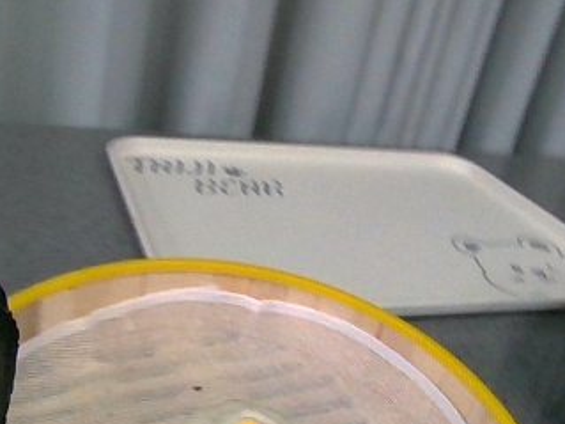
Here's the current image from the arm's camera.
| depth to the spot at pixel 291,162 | 28.3 inches |
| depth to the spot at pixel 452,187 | 29.1 inches |
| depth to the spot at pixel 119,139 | 26.2 inches |
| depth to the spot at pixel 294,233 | 21.8 inches |
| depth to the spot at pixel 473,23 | 29.2 inches |
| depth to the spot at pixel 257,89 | 28.3 inches |
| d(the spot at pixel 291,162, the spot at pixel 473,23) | 9.5 inches |
